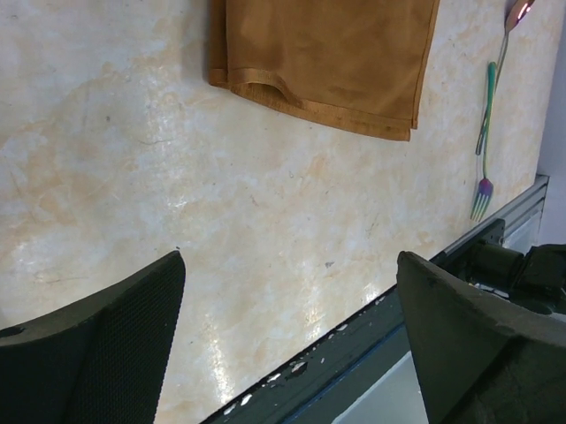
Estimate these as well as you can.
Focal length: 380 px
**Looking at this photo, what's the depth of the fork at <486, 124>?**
About 0.499 metres.

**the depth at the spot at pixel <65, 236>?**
About 0.208 metres.

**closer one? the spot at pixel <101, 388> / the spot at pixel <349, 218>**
The spot at pixel <101, 388>.

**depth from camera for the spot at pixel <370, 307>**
About 0.431 metres.

